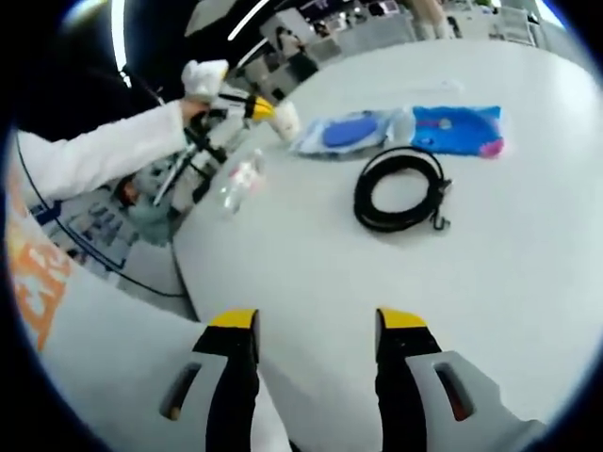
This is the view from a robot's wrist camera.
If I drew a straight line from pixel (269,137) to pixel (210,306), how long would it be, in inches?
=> Roughly 19.2in in a straight line.
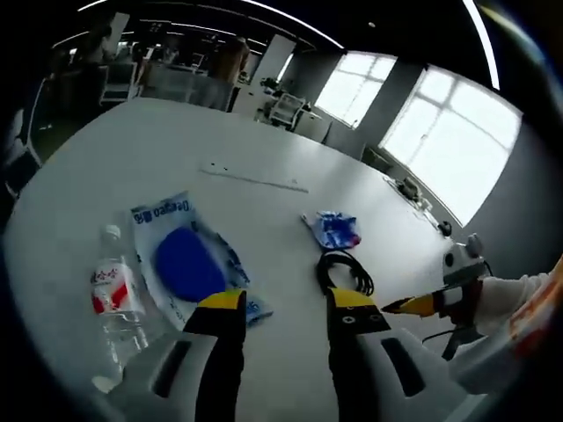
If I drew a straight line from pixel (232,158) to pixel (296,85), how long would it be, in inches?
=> Roughly 224.3in in a straight line.
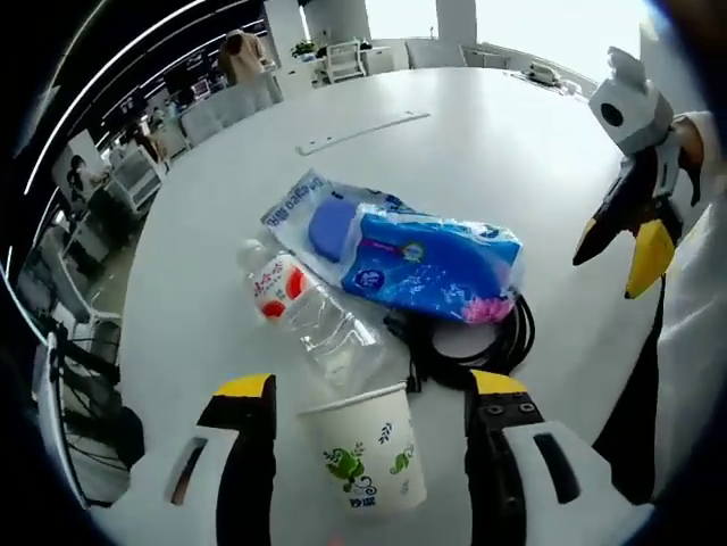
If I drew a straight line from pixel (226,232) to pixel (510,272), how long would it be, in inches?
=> Roughly 14.0in in a straight line.
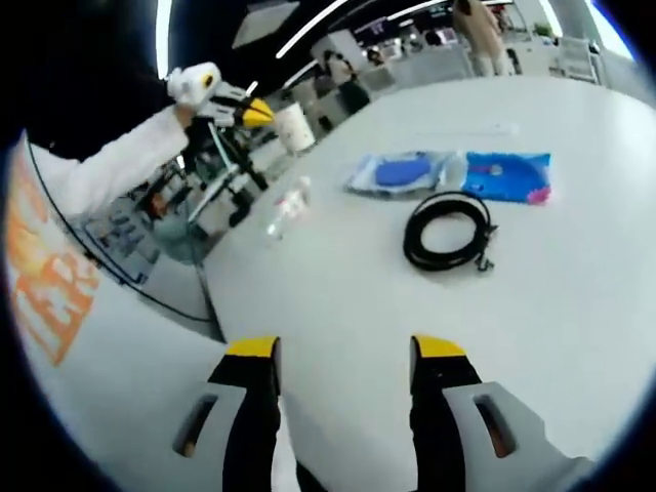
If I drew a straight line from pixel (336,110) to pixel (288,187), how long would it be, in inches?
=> Roughly 154.0in in a straight line.
